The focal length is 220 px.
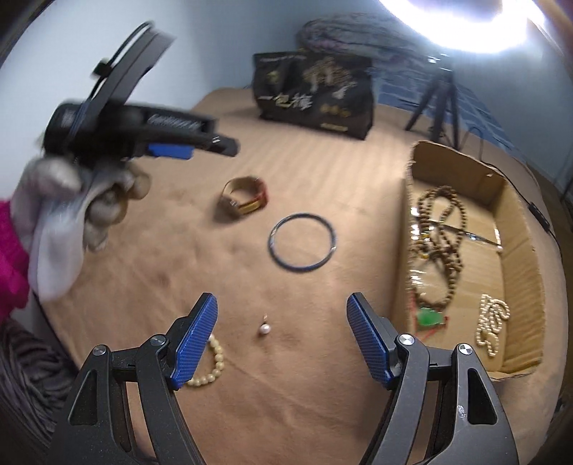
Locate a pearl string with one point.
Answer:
[492,324]

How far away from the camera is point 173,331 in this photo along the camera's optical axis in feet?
0.262

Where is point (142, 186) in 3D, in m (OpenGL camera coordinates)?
(-0.115, 0.042, -0.151)

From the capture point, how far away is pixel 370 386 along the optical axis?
0.144m

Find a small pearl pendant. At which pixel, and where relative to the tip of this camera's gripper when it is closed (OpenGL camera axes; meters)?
(265, 328), offset (-0.016, -0.044, -0.054)

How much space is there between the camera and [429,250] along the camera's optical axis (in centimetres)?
19.6

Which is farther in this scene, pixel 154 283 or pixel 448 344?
pixel 154 283

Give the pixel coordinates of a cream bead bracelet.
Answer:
(211,361)

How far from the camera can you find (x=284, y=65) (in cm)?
31.7

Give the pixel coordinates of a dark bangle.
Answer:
(303, 241)

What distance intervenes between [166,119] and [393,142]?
0.368m

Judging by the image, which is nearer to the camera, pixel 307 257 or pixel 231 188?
pixel 307 257

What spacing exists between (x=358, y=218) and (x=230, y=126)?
341 mm

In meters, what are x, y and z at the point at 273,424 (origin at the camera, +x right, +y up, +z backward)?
(-0.007, -0.156, -0.135)

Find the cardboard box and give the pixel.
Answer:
(519, 250)

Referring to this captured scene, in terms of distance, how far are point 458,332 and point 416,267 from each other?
3.31 inches

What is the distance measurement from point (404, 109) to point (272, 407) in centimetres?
62.5

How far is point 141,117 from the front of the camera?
10.4cm

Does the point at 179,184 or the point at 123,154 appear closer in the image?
the point at 123,154

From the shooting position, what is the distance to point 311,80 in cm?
31.4

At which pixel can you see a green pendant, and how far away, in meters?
(430, 317), 0.157 meters

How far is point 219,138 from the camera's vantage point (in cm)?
17.5

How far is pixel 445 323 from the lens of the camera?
0.153m
